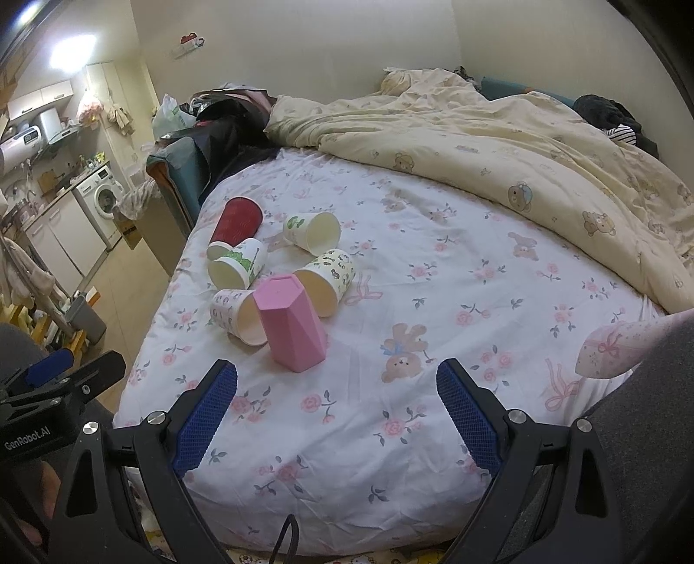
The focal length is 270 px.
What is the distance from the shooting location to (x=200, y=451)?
0.072 m

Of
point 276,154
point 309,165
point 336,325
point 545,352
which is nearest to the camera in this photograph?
point 545,352

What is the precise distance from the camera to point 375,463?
19.0 cm

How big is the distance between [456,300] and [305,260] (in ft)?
0.781

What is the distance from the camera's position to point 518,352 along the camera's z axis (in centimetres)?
23.6

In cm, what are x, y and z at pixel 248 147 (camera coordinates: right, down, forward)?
(-39.6, -64.1, 104.8)

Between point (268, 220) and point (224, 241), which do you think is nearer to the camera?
point (224, 241)

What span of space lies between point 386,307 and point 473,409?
0.254 metres

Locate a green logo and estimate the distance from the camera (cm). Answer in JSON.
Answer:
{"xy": [295, 223], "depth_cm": 41.4}

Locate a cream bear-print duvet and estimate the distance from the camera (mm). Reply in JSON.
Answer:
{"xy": [498, 143], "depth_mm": 501}

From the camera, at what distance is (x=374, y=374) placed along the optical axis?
26.7 cm

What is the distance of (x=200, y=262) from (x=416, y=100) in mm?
1173

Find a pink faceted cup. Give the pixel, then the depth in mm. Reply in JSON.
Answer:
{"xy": [289, 323], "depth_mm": 244}

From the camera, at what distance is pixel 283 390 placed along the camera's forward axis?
27.1 cm

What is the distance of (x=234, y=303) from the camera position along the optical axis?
11.44 inches

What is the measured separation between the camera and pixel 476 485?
15.3cm

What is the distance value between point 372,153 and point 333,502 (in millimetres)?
695

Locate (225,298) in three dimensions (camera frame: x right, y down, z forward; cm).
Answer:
(-13.4, 1.2, 30.7)

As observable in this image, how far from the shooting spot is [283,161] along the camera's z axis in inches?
32.58

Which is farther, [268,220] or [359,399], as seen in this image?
[268,220]
